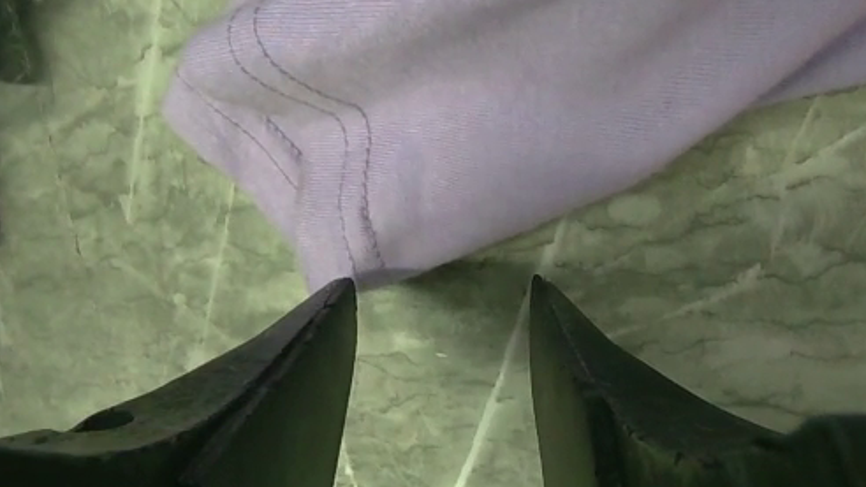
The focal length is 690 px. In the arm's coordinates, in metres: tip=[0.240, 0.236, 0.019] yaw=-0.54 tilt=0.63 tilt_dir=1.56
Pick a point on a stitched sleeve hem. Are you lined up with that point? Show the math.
Stitched sleeve hem: at (301, 174)
Going straight down, the gripper lands at: (454, 284)
Error right in the picture ~ -0.032 m
Error up in the picture ~ 0.025 m
Picture right, in the arm's axes = (cos(yaw), sin(yaw)) = (cos(-0.54), sin(-0.54)) = (0.858, -0.514)
Picture up, in the arm's axes = (-sin(yaw), cos(yaw)) = (0.514, 0.858)
Move = error right * picture right + error up * picture up = -0.032 * (0.858, -0.514) + 0.025 * (0.514, 0.858) = (-0.015, 0.038) m
Target = tip + move = (0.240, 0.236) + (-0.015, 0.038) = (0.225, 0.274) m
Distance to move = sqrt((-0.015)**2 + 0.038**2) = 0.041 m
Lined up (within 0.02 m)? 0.041 >= 0.02, so no
